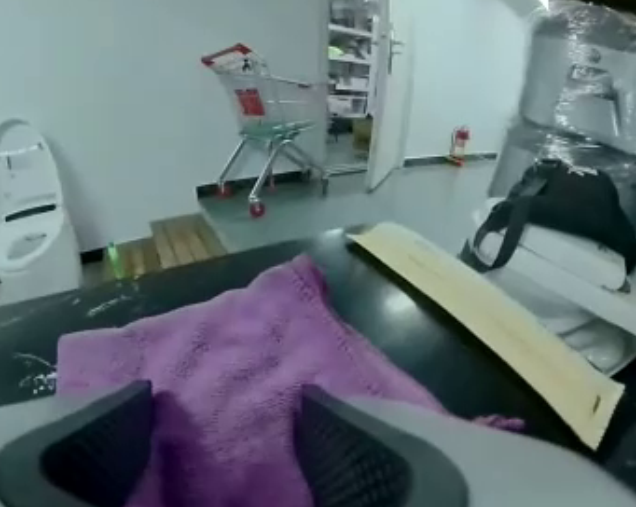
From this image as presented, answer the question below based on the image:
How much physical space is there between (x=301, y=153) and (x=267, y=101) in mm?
443

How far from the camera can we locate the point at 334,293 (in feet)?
0.617

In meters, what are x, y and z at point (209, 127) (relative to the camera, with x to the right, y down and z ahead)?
(-0.632, -0.790, 1.558)

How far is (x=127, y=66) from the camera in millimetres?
1106

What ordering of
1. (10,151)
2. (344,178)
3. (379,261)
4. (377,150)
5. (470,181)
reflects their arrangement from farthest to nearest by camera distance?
1. (470,181)
2. (344,178)
3. (377,150)
4. (10,151)
5. (379,261)

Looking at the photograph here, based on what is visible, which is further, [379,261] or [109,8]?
[109,8]

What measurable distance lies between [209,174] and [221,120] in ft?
1.174

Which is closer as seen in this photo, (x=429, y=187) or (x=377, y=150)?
(x=377, y=150)

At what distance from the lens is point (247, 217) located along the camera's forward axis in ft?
5.165

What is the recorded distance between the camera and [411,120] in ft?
8.479

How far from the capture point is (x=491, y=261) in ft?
2.244

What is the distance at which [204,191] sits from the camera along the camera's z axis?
172.9 cm

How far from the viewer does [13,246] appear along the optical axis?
2.734 feet

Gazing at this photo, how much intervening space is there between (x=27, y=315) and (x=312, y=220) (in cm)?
152.8

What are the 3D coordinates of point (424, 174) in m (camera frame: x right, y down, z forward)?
(1.020, -0.728, 2.686)

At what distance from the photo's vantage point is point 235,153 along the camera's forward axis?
1717mm

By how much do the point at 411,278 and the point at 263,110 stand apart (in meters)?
1.465

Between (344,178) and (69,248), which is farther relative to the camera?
(344,178)

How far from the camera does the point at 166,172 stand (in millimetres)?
1519

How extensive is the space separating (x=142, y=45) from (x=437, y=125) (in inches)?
109.36

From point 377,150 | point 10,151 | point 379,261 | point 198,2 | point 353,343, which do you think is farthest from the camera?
point 377,150

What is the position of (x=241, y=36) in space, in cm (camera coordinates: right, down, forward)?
(-37.7, -131.8, 140.9)

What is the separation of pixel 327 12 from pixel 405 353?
2.276 meters
